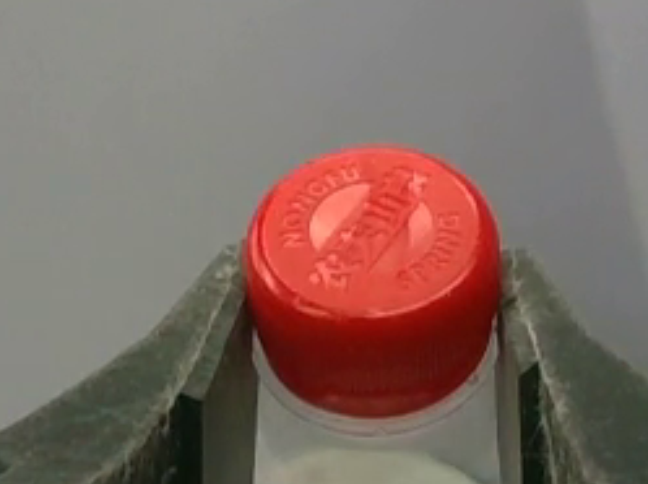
Find the depth of the red cap near (373, 269). Give it in cm. Number only.
Answer: 11.7
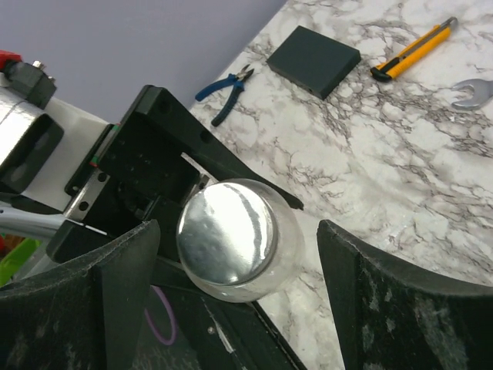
Find the depth of the lid near (227, 232). Give it in cm. Number only.
Answer: 15.1
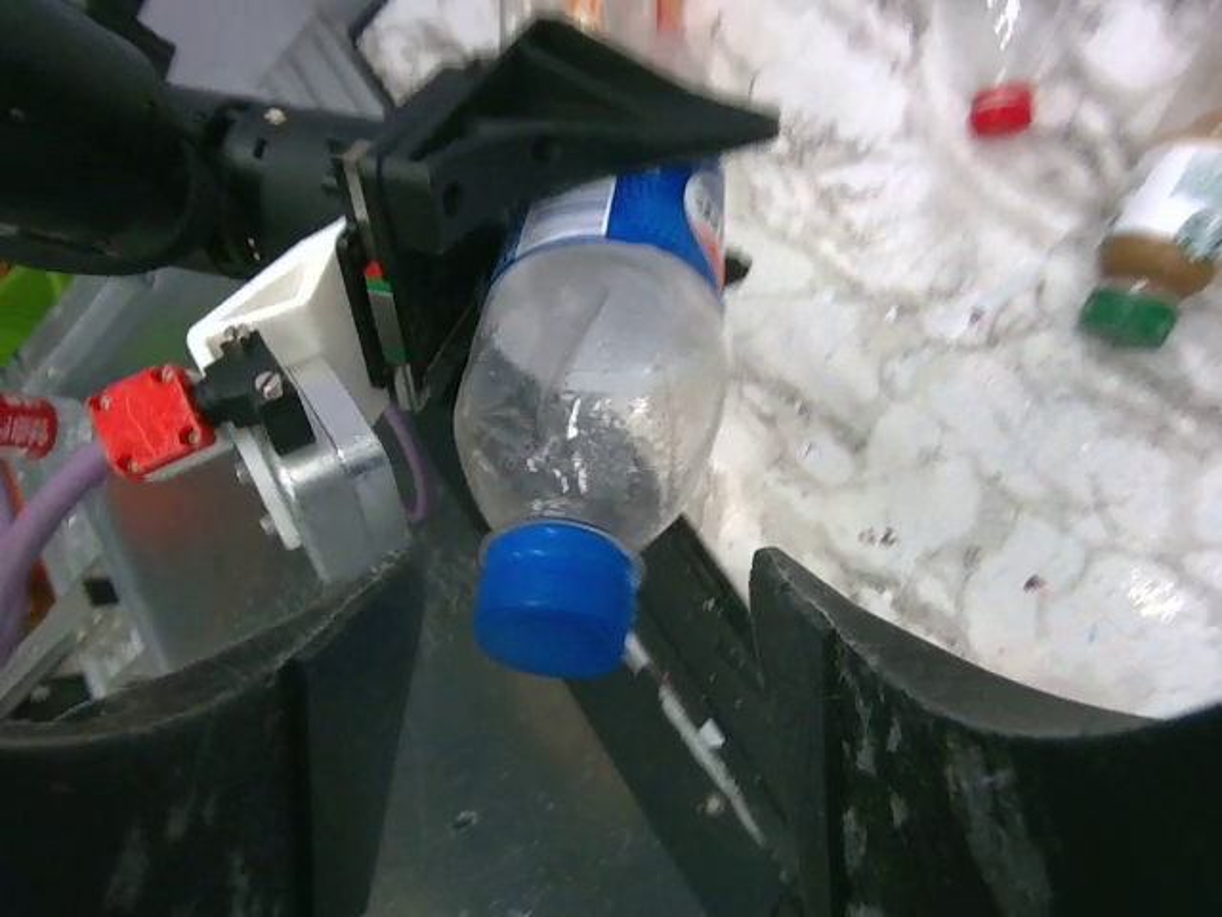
Find the depth of the blue cap near (554, 597). Give it in cm. Number only.
Answer: 13.5
